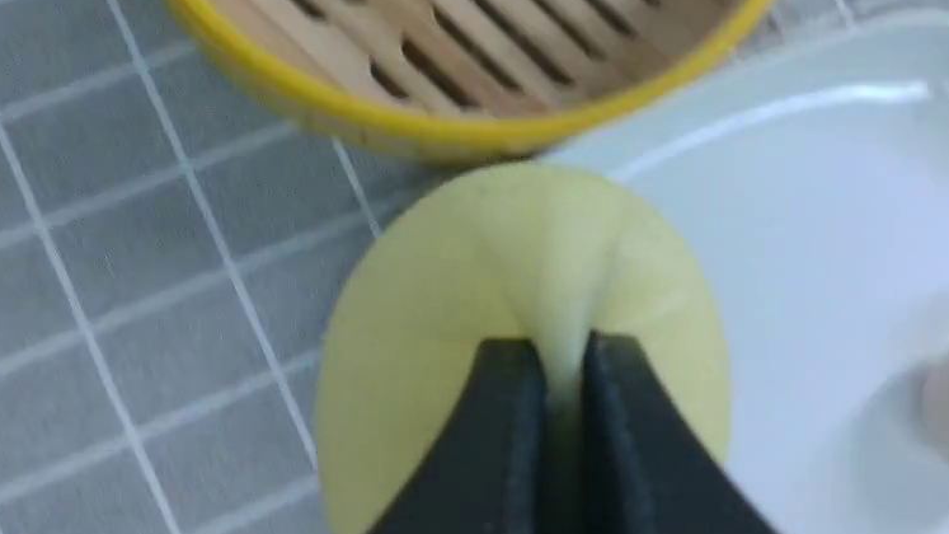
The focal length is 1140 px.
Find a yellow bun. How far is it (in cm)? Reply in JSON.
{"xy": [531, 253], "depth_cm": 11.8}
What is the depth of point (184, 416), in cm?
37.1
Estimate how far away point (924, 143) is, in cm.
41.2
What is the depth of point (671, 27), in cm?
37.7
